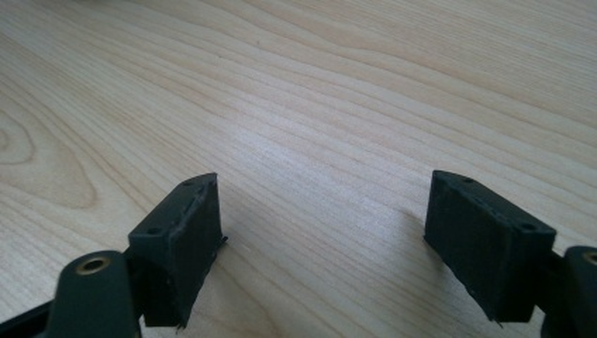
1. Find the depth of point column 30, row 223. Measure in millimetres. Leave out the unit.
108
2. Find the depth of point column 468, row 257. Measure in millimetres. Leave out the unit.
74
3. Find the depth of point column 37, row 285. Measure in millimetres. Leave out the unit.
98
